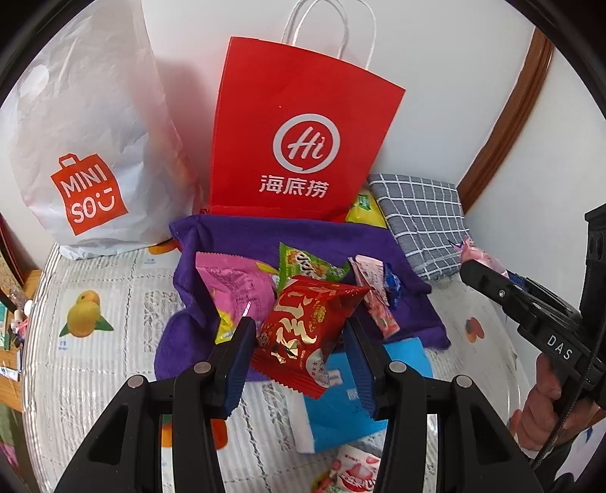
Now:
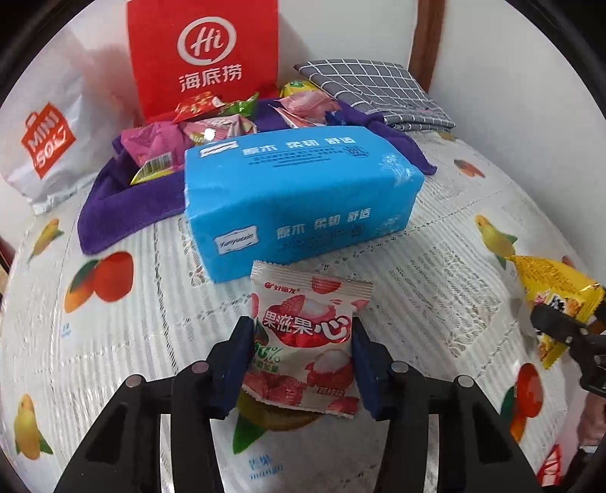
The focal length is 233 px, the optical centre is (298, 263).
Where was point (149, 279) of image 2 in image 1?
[245, 439]
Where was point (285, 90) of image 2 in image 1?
[352, 210]
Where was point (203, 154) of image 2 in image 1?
hidden
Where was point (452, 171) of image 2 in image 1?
[460, 338]
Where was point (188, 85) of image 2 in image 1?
[269, 187]
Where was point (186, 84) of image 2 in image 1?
[267, 185]
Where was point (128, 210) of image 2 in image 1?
hidden
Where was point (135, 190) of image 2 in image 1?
hidden
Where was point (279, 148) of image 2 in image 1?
hidden
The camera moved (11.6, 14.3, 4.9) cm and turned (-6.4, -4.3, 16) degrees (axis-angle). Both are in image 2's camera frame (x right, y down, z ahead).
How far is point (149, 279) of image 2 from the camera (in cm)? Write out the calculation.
In image 1: (245, 439)
Lens distortion: too large to triangulate
Estimated depth ~ 14.3 cm
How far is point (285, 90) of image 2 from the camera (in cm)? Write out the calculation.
In image 1: (352, 210)
Lens distortion: too large to triangulate
Estimated depth ~ 33.6 cm
